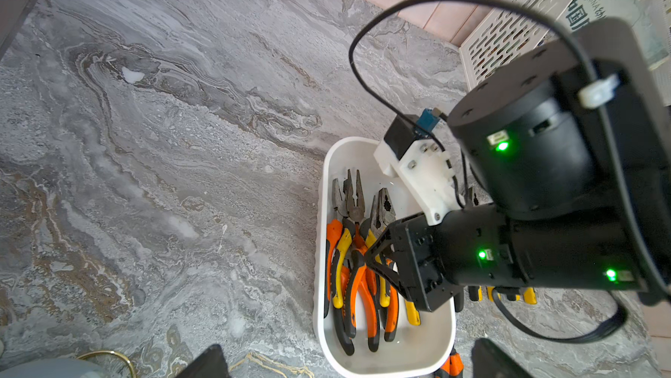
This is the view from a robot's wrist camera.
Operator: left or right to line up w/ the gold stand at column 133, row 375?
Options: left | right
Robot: left
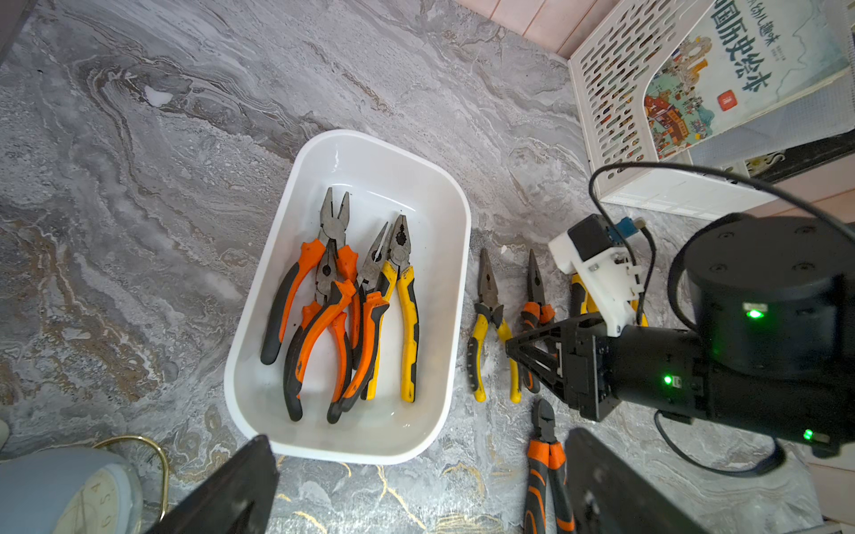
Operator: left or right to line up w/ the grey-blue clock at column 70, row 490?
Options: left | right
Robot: left
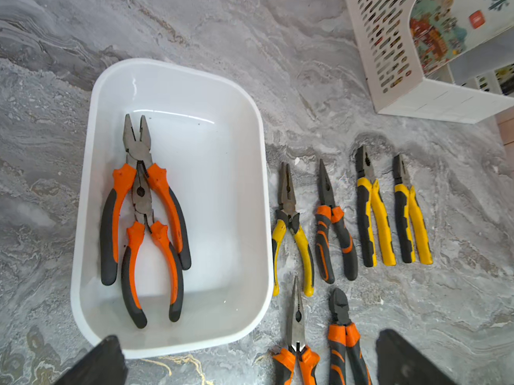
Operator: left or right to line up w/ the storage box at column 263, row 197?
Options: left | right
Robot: right
